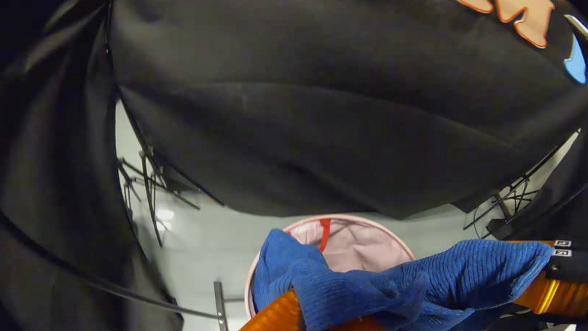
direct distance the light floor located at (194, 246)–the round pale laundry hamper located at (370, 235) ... 727 millimetres
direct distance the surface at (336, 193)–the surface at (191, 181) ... 508 millimetres
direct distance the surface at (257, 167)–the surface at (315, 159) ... 174 millimetres
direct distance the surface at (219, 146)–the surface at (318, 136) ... 263 millimetres
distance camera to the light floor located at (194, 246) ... 848 millimetres
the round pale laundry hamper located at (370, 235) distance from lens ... 460 millimetres
